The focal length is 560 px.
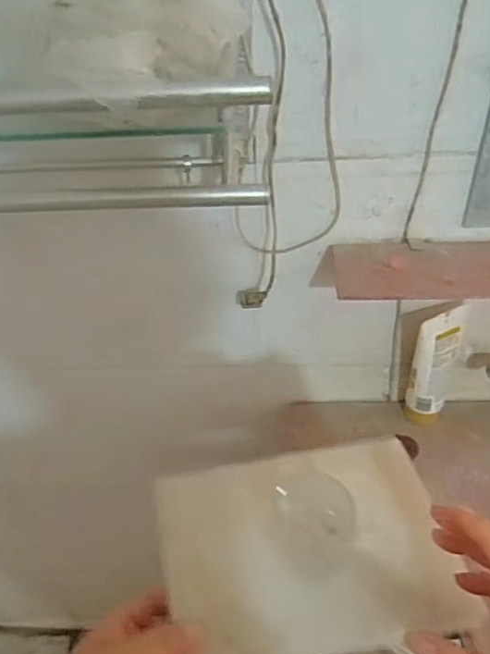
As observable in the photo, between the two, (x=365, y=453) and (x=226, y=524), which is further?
(x=365, y=453)

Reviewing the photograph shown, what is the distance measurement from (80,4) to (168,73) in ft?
0.288

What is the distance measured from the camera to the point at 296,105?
1.889 feet

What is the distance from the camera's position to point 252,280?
0.699 m

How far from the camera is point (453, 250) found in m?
0.649

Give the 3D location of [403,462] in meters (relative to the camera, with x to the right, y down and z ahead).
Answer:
(0.119, 0.102, 0.426)

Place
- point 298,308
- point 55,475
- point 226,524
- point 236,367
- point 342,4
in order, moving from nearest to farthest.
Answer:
point 226,524 < point 342,4 < point 298,308 < point 236,367 < point 55,475

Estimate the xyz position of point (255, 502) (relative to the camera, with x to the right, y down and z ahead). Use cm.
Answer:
(0.7, 12.7, 39.9)

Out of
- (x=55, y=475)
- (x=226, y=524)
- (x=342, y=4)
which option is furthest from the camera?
(x=55, y=475)

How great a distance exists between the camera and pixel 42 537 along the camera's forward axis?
1.313 m

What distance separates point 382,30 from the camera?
20.97 inches

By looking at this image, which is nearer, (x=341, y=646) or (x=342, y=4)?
(x=341, y=646)

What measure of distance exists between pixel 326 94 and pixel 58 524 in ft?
3.885

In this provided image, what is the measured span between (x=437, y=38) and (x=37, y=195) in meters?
0.494

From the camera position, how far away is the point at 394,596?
0.371m

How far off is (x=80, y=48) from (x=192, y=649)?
410 millimetres

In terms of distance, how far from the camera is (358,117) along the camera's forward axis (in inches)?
22.76

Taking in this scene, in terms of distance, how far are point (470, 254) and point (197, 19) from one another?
0.394 meters

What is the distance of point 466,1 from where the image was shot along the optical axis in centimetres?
51.4

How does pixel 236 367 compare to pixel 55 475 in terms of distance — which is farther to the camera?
pixel 55 475

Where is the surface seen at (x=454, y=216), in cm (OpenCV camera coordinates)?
(23.2, -12.2, 63.9)

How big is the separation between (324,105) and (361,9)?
0.288ft

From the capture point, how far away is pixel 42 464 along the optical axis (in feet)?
4.289
